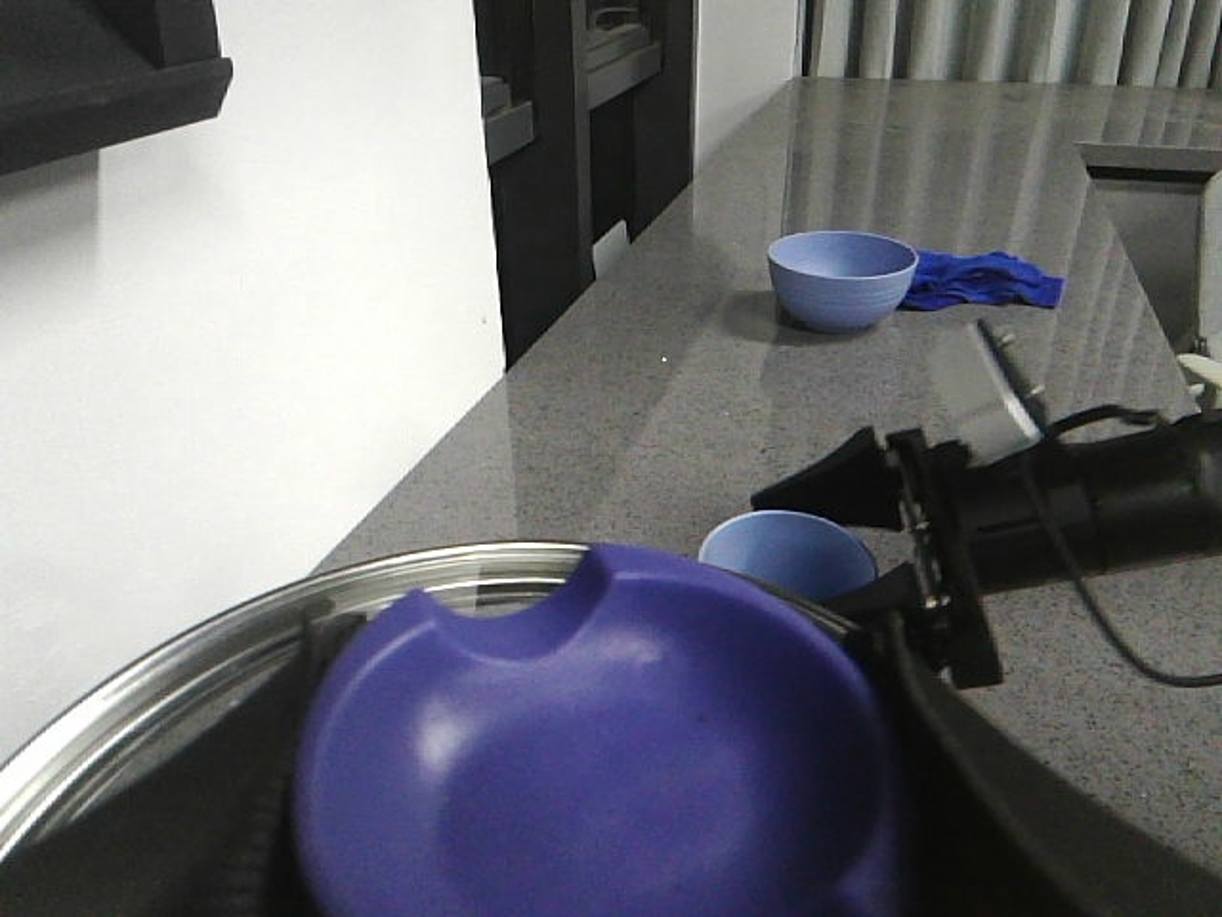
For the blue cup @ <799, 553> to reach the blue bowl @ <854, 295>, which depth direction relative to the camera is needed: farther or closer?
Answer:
Farther
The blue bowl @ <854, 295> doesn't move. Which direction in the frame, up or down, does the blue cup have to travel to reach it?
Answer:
Up
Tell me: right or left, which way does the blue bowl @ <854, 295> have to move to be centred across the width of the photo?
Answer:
Left
